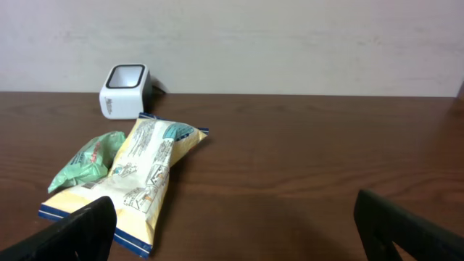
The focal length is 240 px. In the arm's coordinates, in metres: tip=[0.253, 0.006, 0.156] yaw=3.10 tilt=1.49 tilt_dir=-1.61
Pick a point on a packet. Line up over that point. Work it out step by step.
Packet: at (160, 141)
Spot straight below the gripper: below the image
Error right in the image ≈ -0.100 m
Error up in the image ≈ 0.211 m
Image right, in the arm's axes = (cos(yaw), sin(yaw)) = (cos(3.10), sin(3.10)) = (-0.999, 0.042)
Image up, in the arm's axes = (-sin(yaw), cos(yaw)) = (-0.042, -0.999)
Move = error right · image right + error up · image up = -0.100 · (-0.999, 0.042) + 0.211 · (-0.042, -0.999) = (0.091, -0.215) m
Goal = tip + move = (0.253, 0.006) + (0.091, -0.215) = (0.344, -0.209) m
Distance to move = √(0.091² + (-0.215)²) = 0.233 m
Lined up to begin with (within 0.02 m)? 0.233 ≥ 0.02, so no
